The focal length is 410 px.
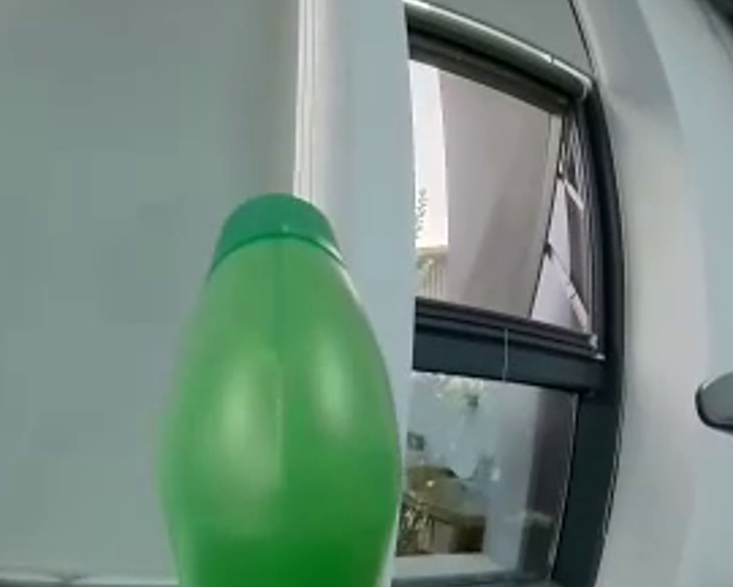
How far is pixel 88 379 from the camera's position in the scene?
20.69 inches

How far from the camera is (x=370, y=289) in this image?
0.536 metres

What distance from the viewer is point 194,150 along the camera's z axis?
2.237 ft

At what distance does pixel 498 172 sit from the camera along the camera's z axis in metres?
1.310

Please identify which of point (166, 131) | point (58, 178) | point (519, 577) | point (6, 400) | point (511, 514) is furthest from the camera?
point (511, 514)

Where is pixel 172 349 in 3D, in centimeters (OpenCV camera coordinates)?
(-29.5, 7.2, 58.5)

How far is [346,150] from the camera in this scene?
579mm

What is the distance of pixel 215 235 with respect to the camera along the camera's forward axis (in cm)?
65.7

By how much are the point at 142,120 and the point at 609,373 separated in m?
1.159

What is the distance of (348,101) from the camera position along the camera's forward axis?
0.602 metres

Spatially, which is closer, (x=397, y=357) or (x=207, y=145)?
(x=397, y=357)

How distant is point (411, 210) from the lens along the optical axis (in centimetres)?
58.6

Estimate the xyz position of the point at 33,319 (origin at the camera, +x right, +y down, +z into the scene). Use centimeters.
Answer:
(-50.5, 0.2, 51.8)

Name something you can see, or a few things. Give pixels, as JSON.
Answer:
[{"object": "bottle", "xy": [280, 572]}]

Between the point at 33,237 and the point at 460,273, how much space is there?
108.6 cm

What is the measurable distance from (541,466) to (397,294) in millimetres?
893

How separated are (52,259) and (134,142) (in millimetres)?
240

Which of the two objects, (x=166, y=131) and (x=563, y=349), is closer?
(x=166, y=131)
